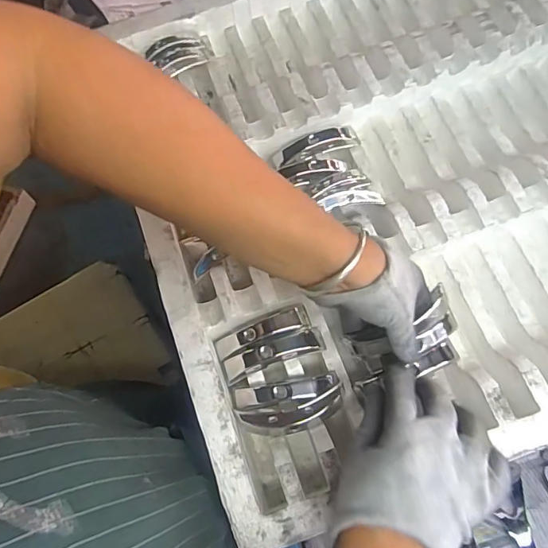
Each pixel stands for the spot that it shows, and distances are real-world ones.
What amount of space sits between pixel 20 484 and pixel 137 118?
0.18 metres

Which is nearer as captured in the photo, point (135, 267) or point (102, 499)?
point (102, 499)

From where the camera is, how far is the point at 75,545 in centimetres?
20.4

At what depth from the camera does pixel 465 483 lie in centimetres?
29.4

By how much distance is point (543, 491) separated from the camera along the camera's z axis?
581 millimetres

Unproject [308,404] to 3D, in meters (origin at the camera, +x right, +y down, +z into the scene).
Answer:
(0.028, 0.106, 0.390)

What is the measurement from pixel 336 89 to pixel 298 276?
0.26m

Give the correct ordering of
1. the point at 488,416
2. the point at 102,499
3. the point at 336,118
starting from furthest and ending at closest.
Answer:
the point at 336,118, the point at 488,416, the point at 102,499

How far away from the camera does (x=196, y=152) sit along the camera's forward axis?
0.27m

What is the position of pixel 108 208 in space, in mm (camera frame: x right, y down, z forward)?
(-502, -196, 1479)

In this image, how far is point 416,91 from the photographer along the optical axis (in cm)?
50.3

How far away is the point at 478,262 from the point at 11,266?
4.645 ft

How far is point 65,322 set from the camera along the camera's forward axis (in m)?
0.81

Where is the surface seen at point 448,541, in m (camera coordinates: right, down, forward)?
(0.105, 0.160, 0.285)

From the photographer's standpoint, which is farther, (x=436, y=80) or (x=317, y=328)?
(x=436, y=80)

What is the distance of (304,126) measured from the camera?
1.611 feet

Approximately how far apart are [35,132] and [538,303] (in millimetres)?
427

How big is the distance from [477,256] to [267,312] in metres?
0.20

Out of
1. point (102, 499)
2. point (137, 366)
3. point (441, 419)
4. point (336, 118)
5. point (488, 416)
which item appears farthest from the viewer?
point (137, 366)

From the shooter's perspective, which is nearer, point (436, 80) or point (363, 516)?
point (363, 516)

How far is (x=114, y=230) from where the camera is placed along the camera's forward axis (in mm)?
1456

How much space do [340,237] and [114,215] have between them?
1.28 meters

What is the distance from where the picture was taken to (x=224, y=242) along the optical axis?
1.012ft
